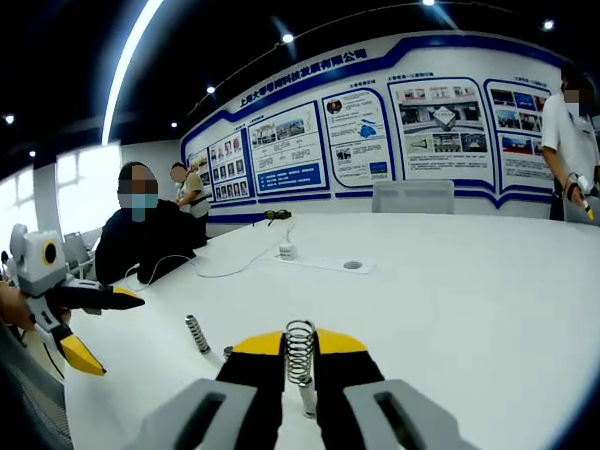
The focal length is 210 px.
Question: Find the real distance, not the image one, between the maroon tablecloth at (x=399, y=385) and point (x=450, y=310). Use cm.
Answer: This image doesn't seem to have a maroon tablecloth in it.

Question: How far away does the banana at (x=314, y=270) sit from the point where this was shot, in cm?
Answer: I don't see a banana.

